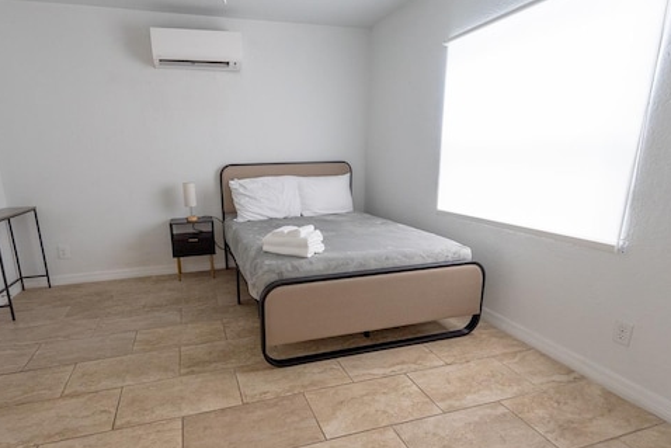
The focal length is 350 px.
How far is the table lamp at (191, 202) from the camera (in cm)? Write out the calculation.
Edge pixels: (188, 182), (192, 222)
True span ≈ 37.9 cm
Span in pixels = √((192 − 188)² + (222 − 182)²) = 40 px
Distance = focal length × true span / span in pixels = 350 × 37.9 / 40 = 331.6 cm
